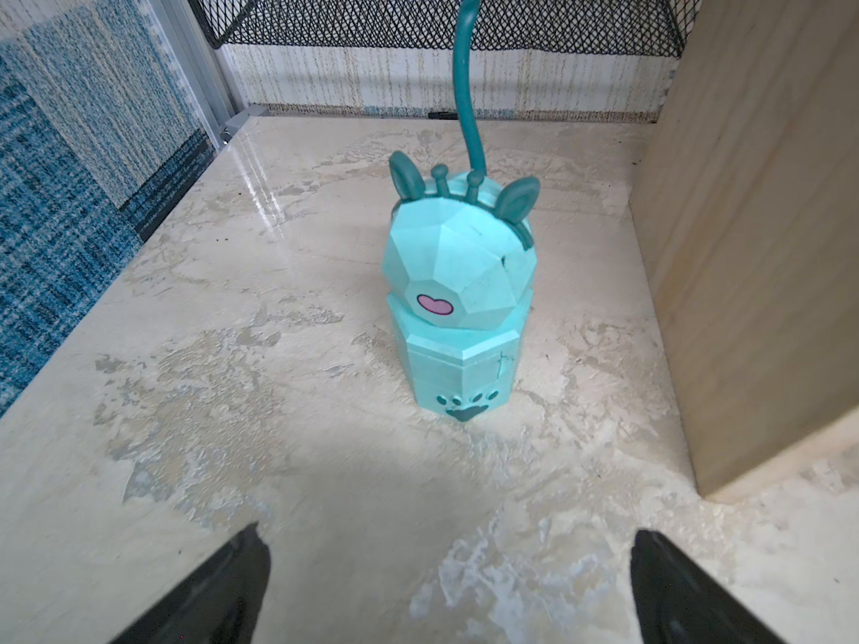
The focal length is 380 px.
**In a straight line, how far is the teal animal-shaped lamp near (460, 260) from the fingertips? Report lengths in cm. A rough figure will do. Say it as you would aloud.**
eight centimetres

